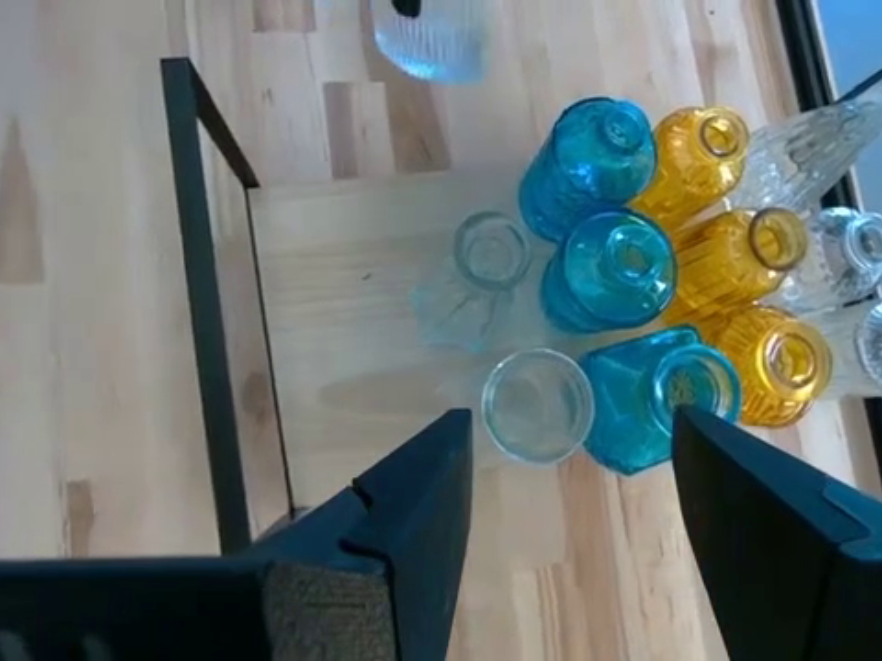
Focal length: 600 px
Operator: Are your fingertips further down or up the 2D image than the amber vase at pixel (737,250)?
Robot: Down.
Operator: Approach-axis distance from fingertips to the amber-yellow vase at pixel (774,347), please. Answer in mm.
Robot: 204 mm.
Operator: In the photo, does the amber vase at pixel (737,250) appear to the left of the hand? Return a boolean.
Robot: False
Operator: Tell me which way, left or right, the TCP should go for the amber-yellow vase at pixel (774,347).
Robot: Right.
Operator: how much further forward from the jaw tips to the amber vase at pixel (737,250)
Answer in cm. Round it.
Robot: 23 cm.
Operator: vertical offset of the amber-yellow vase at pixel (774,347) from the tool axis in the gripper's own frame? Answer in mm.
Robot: 67 mm down.
